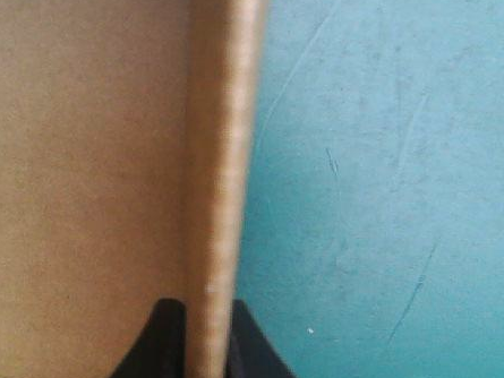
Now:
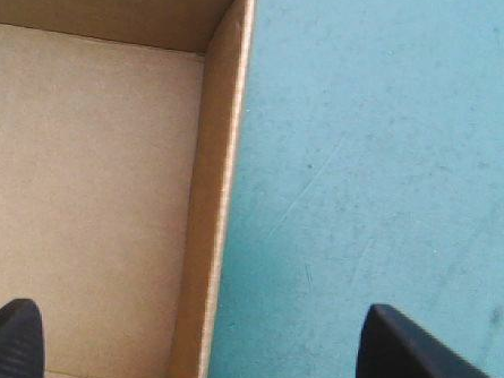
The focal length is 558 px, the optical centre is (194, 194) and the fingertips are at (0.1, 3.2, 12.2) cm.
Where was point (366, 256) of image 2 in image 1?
[417, 123]
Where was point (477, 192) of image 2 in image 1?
out of view
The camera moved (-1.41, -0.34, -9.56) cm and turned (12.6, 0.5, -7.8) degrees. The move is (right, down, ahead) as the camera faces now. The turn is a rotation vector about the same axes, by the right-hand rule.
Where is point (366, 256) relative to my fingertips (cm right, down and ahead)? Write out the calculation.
Same point in image 1: (417, 123)
Lens distortion: small
Corrected for the turn = (417, 123) rotated by (-12.6, -0.5, 7.8) degrees = (411, 277)
Parallax in x = 411 - 366 = 45 px
Pixels from centre = 411 - 194 = 217 px
Depth = (focal length * move right - pixels from centre * move ahead) / parallax = (558 * (-1.41) - 217 * (-9.56)) / 45 = (-786.78 - (-2074.52)) / 45 = 1287.74 / 45 = 28.6 cm
Right of the camera = (x - centre x) * depth / focal length = (366 - 194) * 28.6 / 558 = 8.8 cm
Down from the camera = (y - centre y) * depth / focal length = (256 - 194) * 28.6 / 558 = 3.2 cm
Offset = (right, down, depth) - fingertips = (8.8, 3.2, 28.6) - (0.1, 3.2, 12.2) = (8.7, 0.0, 16.4) cm
If I closed now, would that point be between the fingertips? no
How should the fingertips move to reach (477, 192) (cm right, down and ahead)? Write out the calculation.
Same point in image 1: out of view, so can't triangulate
Estimated depth: about 28.6 cm
Right of the camera: about 14.3 cm
Down from the camera: about -0.1 cm
Offset = (right, down, depth) - fingertips = (14.3, -0.1, 28.6) - (0.1, 3.2, 12.2) = (14.2, -3.3, 16.4) cm
If I closed now, would that point be between the fingertips? no
